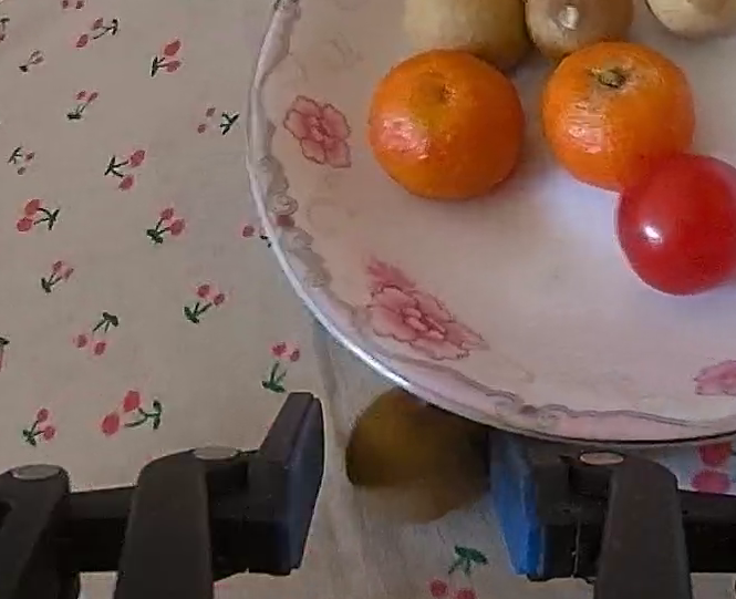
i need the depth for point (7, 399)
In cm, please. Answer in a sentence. The estimated depth of point (7, 399) from the camera is 23.0 cm.
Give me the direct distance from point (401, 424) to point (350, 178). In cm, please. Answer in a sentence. The distance of point (401, 424) from point (350, 178) is about 7.3 cm.
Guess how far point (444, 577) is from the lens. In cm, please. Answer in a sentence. Point (444, 577) is at a depth of 16.7 cm.
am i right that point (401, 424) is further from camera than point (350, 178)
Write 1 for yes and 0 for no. 0
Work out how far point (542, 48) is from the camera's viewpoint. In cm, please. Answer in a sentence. The camera depth at point (542, 48) is 18.2 cm.
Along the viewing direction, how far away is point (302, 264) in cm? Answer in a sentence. From where the picture was taken, point (302, 264) is about 17.1 cm away.
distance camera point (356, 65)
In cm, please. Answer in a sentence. Point (356, 65) has a depth from the camera of 20.4 cm.
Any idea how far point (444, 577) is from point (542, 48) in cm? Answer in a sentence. Between point (444, 577) and point (542, 48), the distance is 12.0 cm.
